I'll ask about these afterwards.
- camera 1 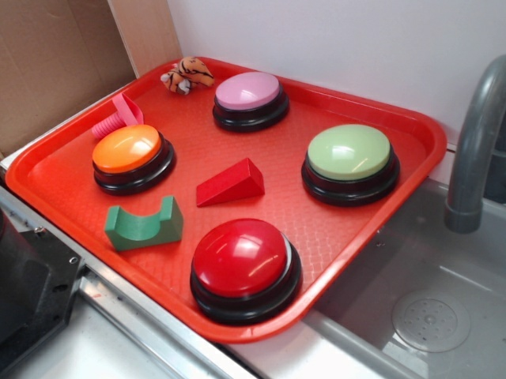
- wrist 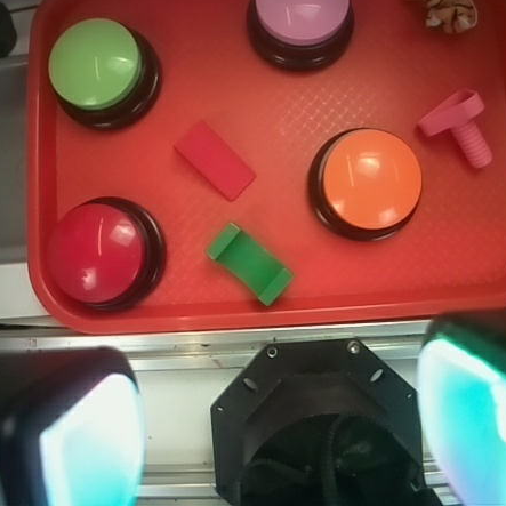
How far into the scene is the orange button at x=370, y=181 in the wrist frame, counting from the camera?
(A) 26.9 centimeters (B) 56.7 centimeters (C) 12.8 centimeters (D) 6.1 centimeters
(A) 26.9 centimeters
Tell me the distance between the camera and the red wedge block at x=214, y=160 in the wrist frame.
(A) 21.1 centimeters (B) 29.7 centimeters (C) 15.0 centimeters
(B) 29.7 centimeters
